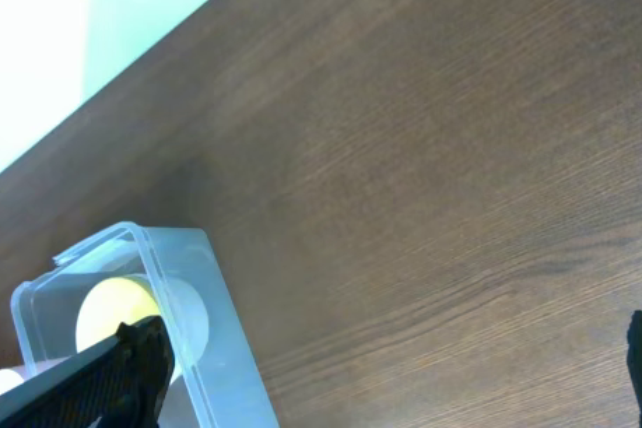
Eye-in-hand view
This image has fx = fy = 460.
(1) How far in front of the end effector tip, along its axis, is the container located at <217, 397>? Reply in plain English.
Solution: In the gripper's forward direction, the gap from the tips to the container located at <217, 397> measures 21.0 centimeters.
(2) Report the horizontal and vertical correction that brings the gripper in line with the container located at <217, 397>. Reply in plain English.
Solution: The planar move that aligns the end effector with the container located at <217, 397> is 15.5 centimeters to the left and 27.7 centimeters down.
